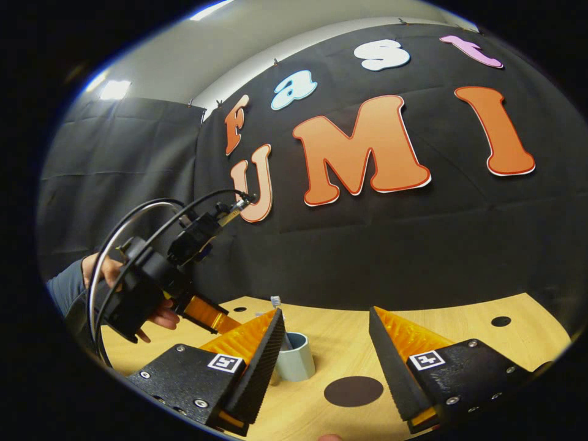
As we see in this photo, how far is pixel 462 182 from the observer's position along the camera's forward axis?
0.967 ft

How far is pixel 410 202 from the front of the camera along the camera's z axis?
0.384m

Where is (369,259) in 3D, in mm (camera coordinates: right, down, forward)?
(191, 113, 465)

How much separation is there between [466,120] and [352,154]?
31.9 centimetres

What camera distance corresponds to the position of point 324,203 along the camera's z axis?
0.537 m

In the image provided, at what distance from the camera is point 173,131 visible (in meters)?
0.919

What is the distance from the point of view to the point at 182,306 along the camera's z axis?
19.5 cm

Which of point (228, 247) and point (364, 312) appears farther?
point (228, 247)

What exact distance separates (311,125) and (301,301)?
0.658m

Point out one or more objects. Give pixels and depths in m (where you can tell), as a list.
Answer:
- coaster (353, 391)
- cup (295, 358): 0.237 m

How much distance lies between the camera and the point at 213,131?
1.005m

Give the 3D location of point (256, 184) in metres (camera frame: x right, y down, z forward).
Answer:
(-0.145, -0.155, 0.735)

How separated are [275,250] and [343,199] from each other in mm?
332

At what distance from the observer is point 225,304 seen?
70.8cm

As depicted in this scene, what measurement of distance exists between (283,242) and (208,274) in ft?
1.735

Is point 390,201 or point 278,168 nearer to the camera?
point 390,201

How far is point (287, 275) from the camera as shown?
661 mm
